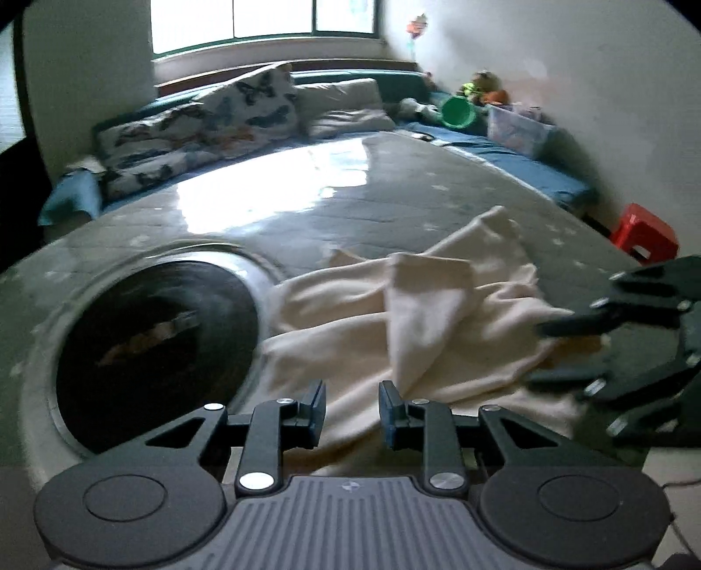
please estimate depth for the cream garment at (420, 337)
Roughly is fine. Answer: 21 centimeters
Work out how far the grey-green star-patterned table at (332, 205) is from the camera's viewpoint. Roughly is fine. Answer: 41 centimeters
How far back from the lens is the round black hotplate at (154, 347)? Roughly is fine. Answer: 25 centimeters
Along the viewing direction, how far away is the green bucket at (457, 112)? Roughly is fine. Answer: 180 centimeters
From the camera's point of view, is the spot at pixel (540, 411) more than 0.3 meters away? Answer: no
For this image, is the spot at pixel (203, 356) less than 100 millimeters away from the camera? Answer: no
